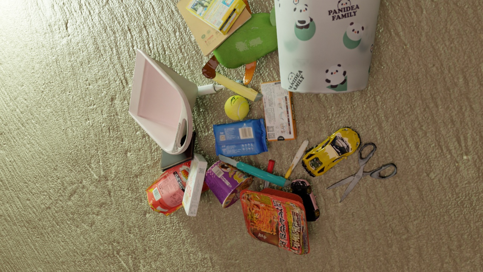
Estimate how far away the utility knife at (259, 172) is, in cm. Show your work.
Edge pixels: (218, 157), (289, 184)
Real span across the line of sight ≈ 20.1 cm
Span in pixels = √((289 − 218)² + (184 − 157)²) = 76 px
Focal length ≈ 350 px
Depth = focal length × real span ÷ span in pixels = 350 × 20.1 ÷ 76 = 92.6 cm
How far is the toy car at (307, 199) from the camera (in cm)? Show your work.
Edge pixels: (296, 179), (317, 219)
Real span across the line of sight ≈ 11.7 cm
Span in pixels = √((317 − 296)² + (219 − 179)²) = 45 px
Depth = focal length × real span ÷ span in pixels = 350 × 11.7 ÷ 45 = 91.0 cm
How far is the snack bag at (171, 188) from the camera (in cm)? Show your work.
Edge pixels: (177, 164), (167, 215)
Real span across the line of sight ≈ 15.7 cm
Span in pixels = √((177 − 167)² + (215 − 164)²) = 52 px
Depth = focal length × real span ÷ span in pixels = 350 × 15.7 ÷ 52 = 105.7 cm
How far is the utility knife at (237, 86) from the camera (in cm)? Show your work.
Edge pixels: (215, 76), (260, 99)
Real span across the line of sight ≈ 13.2 cm
Span in pixels = √((260 − 215)² + (99 − 76)²) = 51 px
Depth = focal length × real span ÷ span in pixels = 350 × 13.2 ÷ 51 = 90.6 cm
